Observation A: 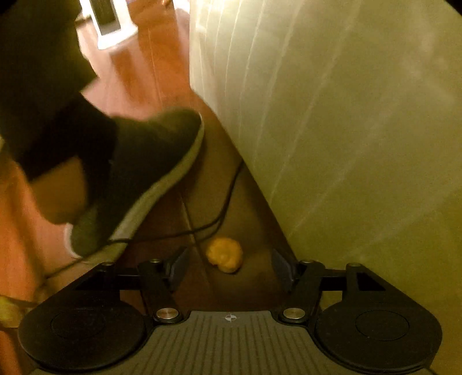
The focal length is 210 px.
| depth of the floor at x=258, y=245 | 20.3 cm |
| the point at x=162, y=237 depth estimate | 20.5 cm |
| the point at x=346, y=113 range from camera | 9.2 cm |
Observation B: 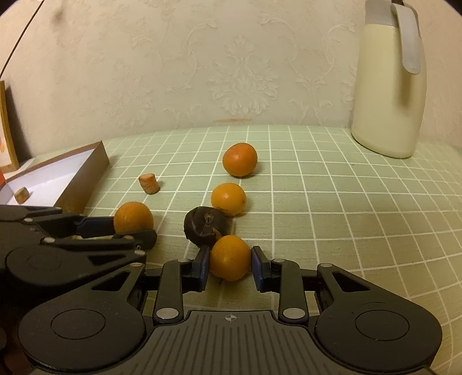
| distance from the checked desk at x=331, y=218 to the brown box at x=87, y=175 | 32.3 cm |
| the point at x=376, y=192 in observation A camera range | 9.1 cm |
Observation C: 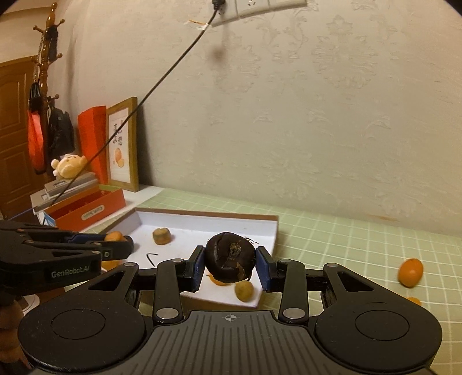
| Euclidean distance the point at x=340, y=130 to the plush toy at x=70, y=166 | 105.4 cm |
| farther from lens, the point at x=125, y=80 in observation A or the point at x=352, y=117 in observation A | the point at x=125, y=80 in observation A |
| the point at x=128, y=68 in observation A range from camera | 39.9 cm |
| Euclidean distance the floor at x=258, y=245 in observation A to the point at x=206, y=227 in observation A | 5.4 cm |
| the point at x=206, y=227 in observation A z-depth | 21.3 cm |
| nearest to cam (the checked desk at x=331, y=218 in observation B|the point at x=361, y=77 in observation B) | the checked desk at x=331, y=218 in observation B |
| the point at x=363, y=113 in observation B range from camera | 28.7 cm |
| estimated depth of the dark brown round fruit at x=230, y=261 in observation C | 12.8 cm |
